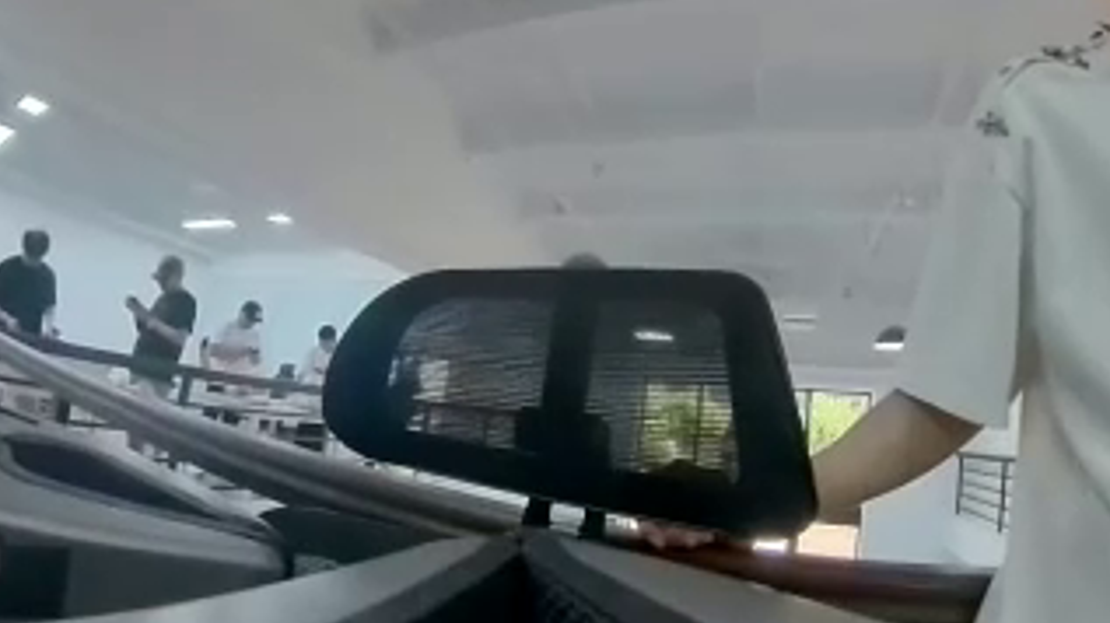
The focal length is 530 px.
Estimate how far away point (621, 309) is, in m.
0.391
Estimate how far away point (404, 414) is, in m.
0.411
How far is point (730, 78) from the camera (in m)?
3.784
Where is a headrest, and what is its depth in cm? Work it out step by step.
Location: (565, 390)
Edges: (566, 502), (579, 265)
Span in the image = sqrt((579 - 566)^2 + (502 - 265)^2) = 237 px
Physical span ≈ 18.2 cm
Distance from the camera = focal length * physical span / span in the image = 530 * 18.2 / 237 = 40.7 cm
